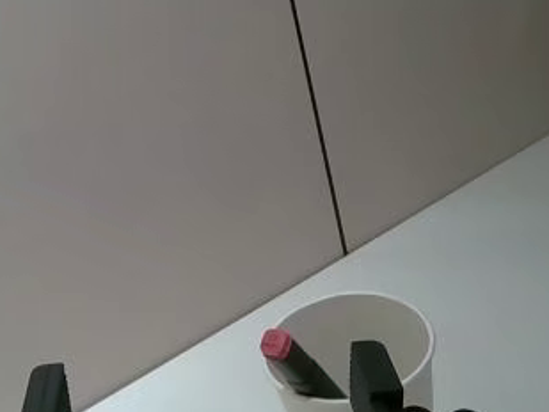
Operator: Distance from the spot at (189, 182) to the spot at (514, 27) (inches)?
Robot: 14.9 inches
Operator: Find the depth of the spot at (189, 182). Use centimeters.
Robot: Depth: 53.6 centimeters.
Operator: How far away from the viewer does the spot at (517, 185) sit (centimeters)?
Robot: It's roughly 70.6 centimeters from the lens.
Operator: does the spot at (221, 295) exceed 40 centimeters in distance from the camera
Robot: yes
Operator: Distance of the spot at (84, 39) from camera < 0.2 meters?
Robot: no
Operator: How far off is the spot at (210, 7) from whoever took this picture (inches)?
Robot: I'd say 19.9 inches.
